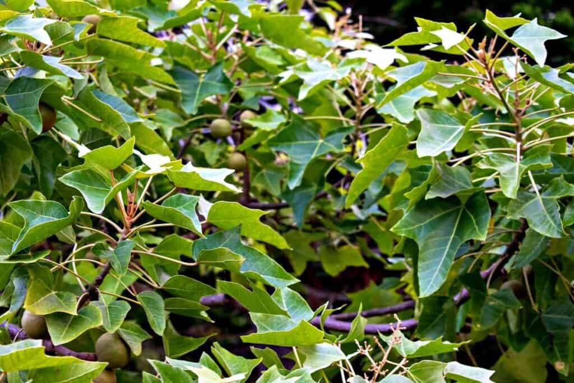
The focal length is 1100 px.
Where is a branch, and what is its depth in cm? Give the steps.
Pixel: (409, 304)
Edges: (314, 324), (523, 238)
Apparent size = sqrt((523 - 314)^2 + (324 - 238)^2) = 226 px
Actual size ≈ 40.0 cm
Distance = focal length * actual size / apparent size = 1100 * 40.0 / 226 = 194.7 cm
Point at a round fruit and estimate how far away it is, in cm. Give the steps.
Pixel: (112, 351)
Edges: (100, 336), (125, 365)
Apparent size = sqrt((125 - 100)^2 + (365 - 336)^2) = 38 px
Actual size ≈ 5.3 cm
Distance = focal length * actual size / apparent size = 1100 * 5.3 / 38 = 153.4 cm
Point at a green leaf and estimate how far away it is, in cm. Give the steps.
Pixel: (251, 257)
Edges: (200, 239), (295, 282)
Apparent size = sqrt((295 - 200)^2 + (282 - 239)^2) = 104 px
Actual size ≈ 14.0 cm
Distance = focal length * actual size / apparent size = 1100 * 14.0 / 104 = 148.1 cm
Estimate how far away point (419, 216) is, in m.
1.671
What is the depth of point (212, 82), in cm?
204.9
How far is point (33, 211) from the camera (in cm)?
141.5
